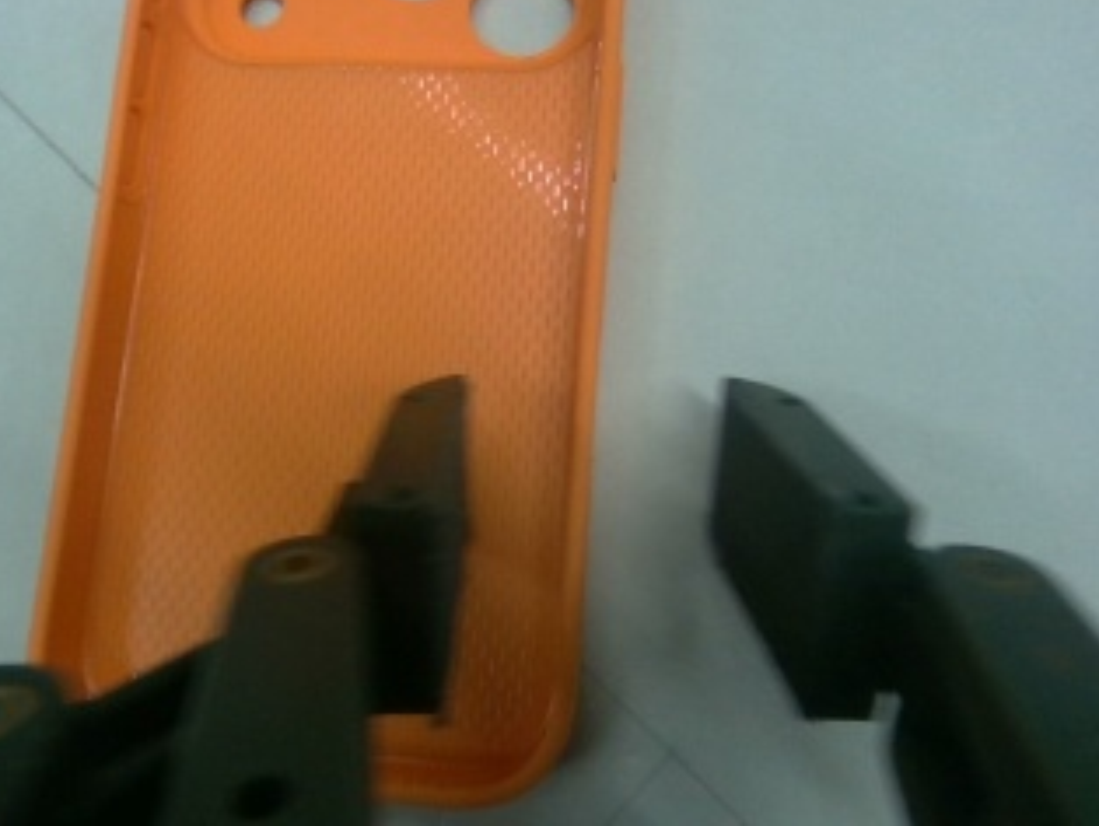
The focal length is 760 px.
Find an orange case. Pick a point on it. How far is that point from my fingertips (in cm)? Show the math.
Where the fingertips would meet: pixel (583, 463), depth ≈ 11.2 cm
Orange case: pixel (351, 243), depth ≈ 11.7 cm
Forward = object depth - fingertip depth = 11.7 - 11.2 = 0.5 cm
Right of the fingertips ≈ -3.5 cm
Down from the fingertips ≈ -3.4 cm
Total distance = √(forward² + right² + down²) = √(0.5² + (-3.5)² + (-3.4)²) = 4.9 cm
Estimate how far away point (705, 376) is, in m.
0.111
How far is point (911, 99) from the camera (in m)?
0.115
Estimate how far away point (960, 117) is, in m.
0.114
